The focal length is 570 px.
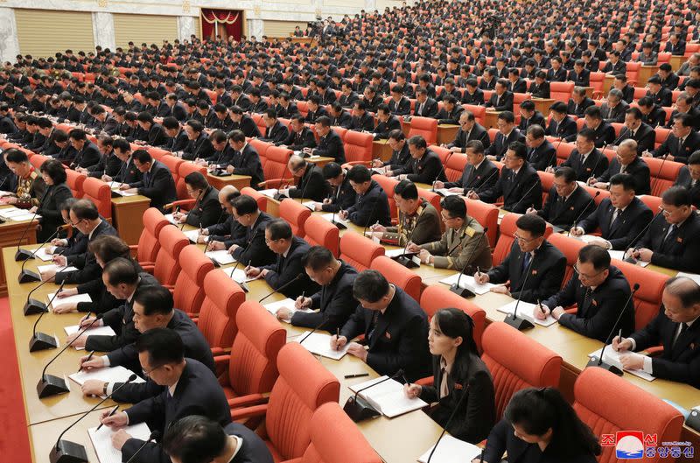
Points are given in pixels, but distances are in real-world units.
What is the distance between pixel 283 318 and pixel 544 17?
15227 mm

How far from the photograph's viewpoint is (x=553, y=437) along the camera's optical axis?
70.8 inches

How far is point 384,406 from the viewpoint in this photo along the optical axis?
2275 mm

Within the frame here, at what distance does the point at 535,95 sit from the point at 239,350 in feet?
24.7

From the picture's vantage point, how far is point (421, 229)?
4098mm

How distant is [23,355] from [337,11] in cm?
1989

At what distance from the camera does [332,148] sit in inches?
262

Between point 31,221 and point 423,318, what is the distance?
353 centimetres

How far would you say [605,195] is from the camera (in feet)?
14.3

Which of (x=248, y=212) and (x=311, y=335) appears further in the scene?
(x=248, y=212)

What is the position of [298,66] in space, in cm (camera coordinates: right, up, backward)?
(-118, 378, -1308)

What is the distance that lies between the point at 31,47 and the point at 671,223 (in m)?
16.5

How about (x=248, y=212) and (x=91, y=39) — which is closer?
(x=248, y=212)

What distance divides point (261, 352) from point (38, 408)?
3.00 ft

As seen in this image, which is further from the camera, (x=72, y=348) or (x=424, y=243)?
(x=424, y=243)

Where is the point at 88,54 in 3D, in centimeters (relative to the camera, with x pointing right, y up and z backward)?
(-702, 475, -1530)

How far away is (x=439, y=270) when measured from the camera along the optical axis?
3691 mm

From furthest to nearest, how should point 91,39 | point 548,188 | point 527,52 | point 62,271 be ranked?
point 91,39
point 527,52
point 548,188
point 62,271

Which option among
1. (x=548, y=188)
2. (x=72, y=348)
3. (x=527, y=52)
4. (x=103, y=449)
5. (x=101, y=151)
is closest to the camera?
(x=103, y=449)

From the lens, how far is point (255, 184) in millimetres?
6031

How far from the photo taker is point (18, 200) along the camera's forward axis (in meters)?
5.13

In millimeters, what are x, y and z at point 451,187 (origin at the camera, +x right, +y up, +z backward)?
(968, 415, -5406)

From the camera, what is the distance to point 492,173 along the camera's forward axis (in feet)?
17.0
